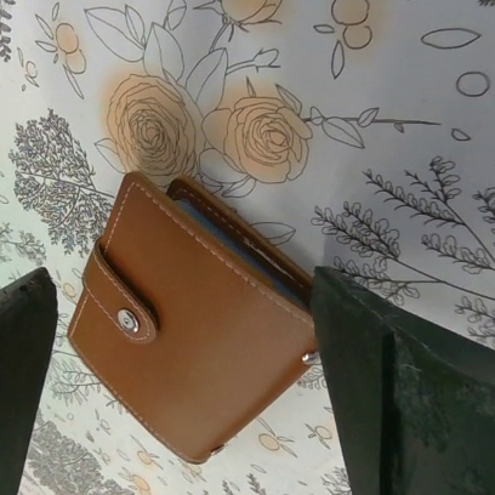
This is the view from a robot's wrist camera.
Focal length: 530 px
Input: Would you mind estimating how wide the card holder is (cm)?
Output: 7.7 centimetres.
